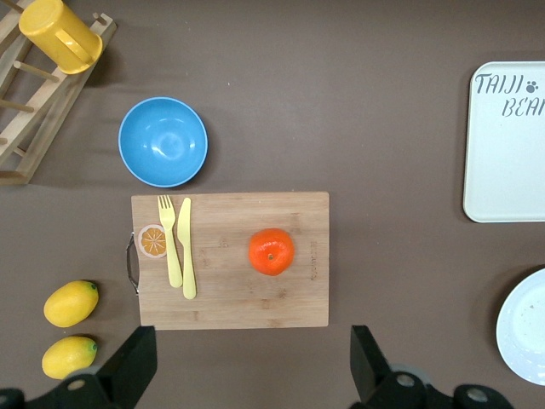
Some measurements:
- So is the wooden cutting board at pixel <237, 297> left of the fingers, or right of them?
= left
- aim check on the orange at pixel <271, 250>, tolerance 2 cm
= No
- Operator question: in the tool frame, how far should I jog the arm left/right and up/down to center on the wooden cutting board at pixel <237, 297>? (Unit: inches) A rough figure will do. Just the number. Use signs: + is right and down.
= -2, 5
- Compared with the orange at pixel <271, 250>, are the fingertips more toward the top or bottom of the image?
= Bottom
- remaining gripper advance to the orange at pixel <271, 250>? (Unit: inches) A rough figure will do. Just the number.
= 13
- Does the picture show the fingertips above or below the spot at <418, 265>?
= Below
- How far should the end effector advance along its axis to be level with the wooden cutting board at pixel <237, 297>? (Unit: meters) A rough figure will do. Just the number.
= 0.40
